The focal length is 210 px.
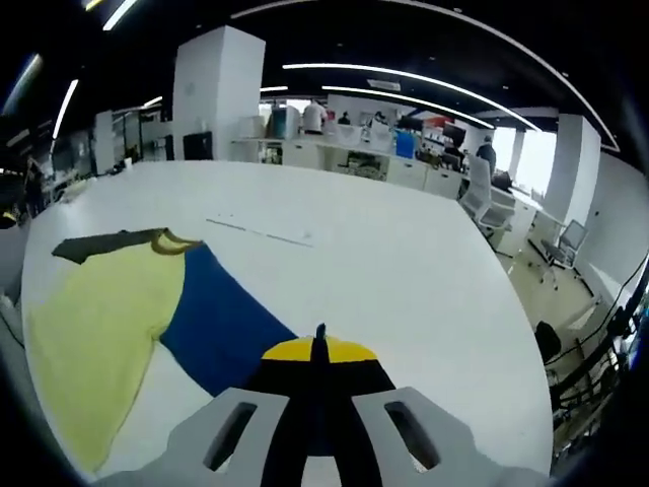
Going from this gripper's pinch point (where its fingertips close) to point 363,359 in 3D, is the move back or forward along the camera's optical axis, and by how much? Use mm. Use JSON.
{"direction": "back", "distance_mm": 46}

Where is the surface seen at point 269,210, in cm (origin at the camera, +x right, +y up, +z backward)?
(-13.0, 8.6, -52.6)

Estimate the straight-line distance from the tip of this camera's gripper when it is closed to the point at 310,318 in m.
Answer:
0.140

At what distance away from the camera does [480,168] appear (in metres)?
1.454

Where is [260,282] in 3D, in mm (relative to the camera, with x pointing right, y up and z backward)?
(-91, -56, -308)

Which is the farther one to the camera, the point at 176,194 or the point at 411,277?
the point at 176,194

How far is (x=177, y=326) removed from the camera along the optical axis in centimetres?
21.1

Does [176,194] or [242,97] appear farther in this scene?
[242,97]

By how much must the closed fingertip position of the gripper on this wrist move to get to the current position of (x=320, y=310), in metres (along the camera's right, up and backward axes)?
(-0.011, -0.031, -0.145)

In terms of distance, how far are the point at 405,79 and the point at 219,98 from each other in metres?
4.691

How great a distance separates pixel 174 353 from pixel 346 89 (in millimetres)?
7340

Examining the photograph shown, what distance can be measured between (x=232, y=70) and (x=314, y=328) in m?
3.329

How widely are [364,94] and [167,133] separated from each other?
5.665m

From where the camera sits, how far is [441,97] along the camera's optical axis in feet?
14.256

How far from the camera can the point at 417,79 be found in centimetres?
384.4

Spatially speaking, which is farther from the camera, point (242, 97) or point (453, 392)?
point (242, 97)

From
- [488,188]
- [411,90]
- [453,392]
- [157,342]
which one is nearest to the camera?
[453,392]

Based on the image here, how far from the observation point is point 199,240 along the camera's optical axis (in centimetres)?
37.7

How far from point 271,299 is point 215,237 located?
0.685 ft

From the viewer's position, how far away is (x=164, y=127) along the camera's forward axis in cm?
247.4

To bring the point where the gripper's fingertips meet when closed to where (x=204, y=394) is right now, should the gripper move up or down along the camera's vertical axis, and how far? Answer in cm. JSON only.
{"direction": "down", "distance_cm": 9.4}

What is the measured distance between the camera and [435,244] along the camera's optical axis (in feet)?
1.479

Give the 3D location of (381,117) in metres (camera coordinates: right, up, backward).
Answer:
(1.776, 3.725, -5.302)

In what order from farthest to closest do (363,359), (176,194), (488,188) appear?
(488,188) > (176,194) > (363,359)

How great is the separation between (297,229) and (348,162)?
4758mm

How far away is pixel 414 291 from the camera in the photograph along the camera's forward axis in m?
0.314

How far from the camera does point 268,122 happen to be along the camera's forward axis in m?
2.263
